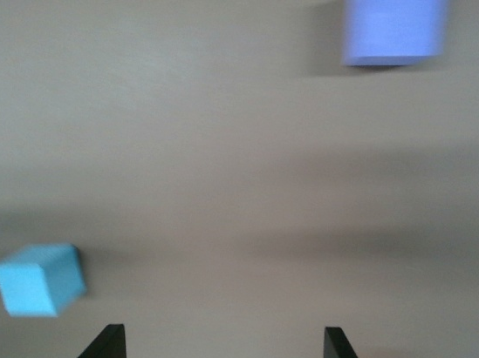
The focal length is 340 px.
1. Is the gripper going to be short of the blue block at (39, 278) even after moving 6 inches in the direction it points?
Yes.
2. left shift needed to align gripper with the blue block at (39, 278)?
Yes.
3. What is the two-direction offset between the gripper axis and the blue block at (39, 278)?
Left by 8.7 inches, down by 1.6 inches.
